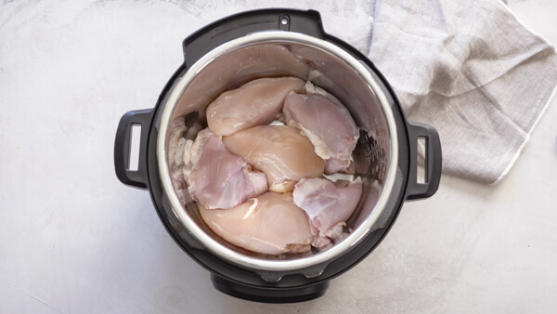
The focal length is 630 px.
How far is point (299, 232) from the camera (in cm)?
67.3
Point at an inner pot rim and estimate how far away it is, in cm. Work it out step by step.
Location: (207, 237)
Opposite edges: (265, 32), (283, 270)
Apparent size = √((283 - 265)² + (270 - 32)²) = 239 px
True size ≈ 22.7 cm
Depth = focal length × true size / apparent size = 630 × 22.7 / 239 = 59.8 cm
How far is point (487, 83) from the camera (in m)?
0.778
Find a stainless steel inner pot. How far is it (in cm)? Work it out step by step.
Location: (323, 75)
Opposite edges: (202, 57), (388, 213)
Apparent size = √((388 - 202)² + (213 - 57)²) = 243 px
True size ≈ 24.4 cm
Depth = focal length × true size / apparent size = 630 × 24.4 / 243 = 63.3 cm
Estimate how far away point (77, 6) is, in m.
0.809
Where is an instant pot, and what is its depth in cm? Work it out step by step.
Location: (306, 61)
Opposite edges: (159, 98), (429, 195)
Apparent size = √((429 - 159)² + (195 - 98)²) = 287 px
True size ≈ 28.3 cm
Depth = focal length × true size / apparent size = 630 × 28.3 / 287 = 62.1 cm
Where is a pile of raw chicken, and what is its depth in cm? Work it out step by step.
Location: (271, 165)
Opposite edges: (173, 126), (358, 201)
Apparent size = √((358 - 173)² + (201 - 126)²) = 200 px
True size ≈ 21.9 cm
Depth = focal length × true size / apparent size = 630 × 21.9 / 200 = 69.0 cm
